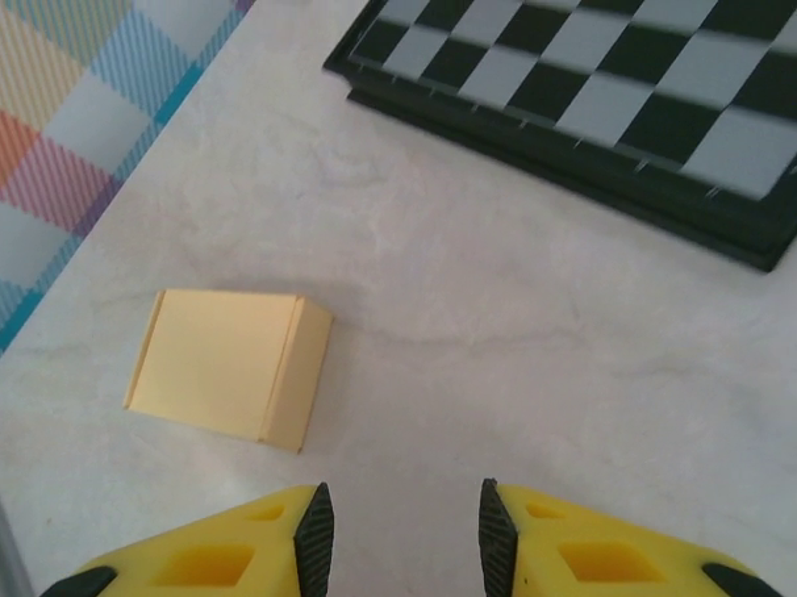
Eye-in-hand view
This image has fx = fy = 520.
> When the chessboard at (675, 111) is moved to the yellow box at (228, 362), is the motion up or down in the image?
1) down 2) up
1)
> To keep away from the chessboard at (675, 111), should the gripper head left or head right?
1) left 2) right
1)
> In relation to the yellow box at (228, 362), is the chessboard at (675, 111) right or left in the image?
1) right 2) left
1)
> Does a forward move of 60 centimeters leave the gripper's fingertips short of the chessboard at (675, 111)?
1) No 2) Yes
1)
